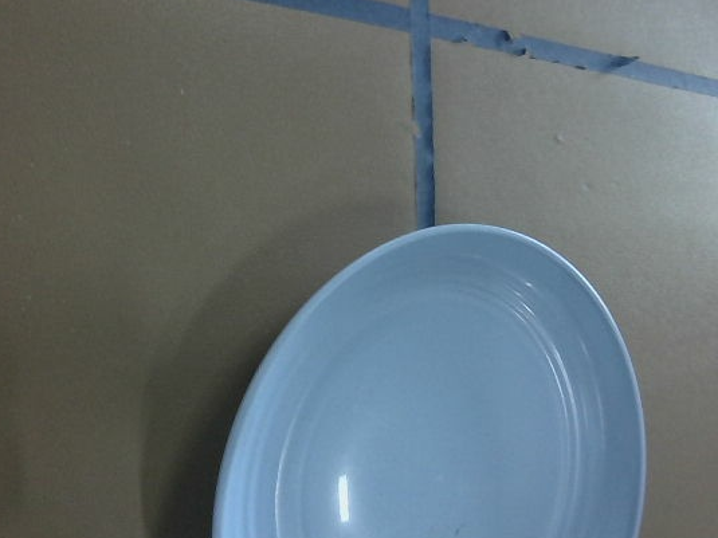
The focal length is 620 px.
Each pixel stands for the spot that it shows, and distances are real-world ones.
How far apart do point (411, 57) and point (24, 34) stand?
0.458 feet

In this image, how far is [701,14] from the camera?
1.182 ft

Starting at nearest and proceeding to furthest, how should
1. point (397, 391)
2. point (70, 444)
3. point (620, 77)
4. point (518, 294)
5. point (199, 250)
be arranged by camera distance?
point (70, 444)
point (199, 250)
point (397, 391)
point (518, 294)
point (620, 77)

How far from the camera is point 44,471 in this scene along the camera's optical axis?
0.591 feet

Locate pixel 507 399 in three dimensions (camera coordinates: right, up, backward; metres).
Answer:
(0.064, -0.056, -0.268)

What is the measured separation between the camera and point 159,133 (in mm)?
200

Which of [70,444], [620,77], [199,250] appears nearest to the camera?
[70,444]

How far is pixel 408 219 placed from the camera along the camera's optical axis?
25.0 centimetres

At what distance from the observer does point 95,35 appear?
190 mm

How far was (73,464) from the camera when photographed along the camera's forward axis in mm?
184

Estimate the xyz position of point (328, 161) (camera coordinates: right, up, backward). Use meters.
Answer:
(-0.011, 0.040, -0.231)

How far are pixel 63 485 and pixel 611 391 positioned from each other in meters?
0.225

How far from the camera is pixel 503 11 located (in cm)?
27.9

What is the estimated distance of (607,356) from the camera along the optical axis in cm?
27.9

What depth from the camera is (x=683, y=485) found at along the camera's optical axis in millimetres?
340

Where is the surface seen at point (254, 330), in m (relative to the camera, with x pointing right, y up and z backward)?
(-0.036, -0.021, -0.215)

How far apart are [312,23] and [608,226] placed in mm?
179

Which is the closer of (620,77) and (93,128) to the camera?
(93,128)

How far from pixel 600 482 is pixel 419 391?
0.354 feet

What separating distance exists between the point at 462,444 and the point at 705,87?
0.258 metres

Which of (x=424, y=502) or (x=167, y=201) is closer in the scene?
(x=167, y=201)

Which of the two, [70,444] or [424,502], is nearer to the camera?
[70,444]

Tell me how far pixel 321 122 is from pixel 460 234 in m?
0.066
